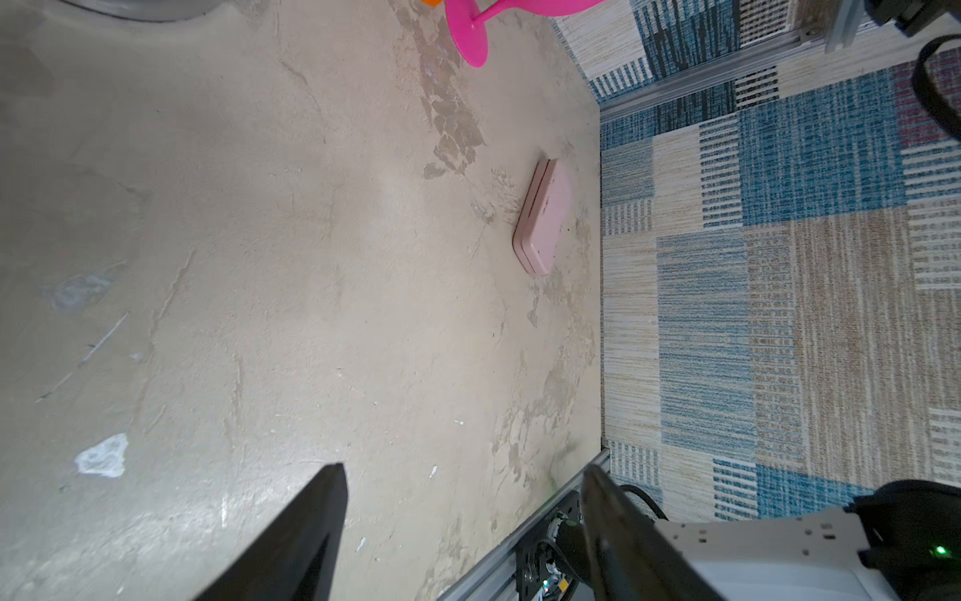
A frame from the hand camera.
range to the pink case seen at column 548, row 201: 45.1 centimetres
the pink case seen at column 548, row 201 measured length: 16.2 centimetres
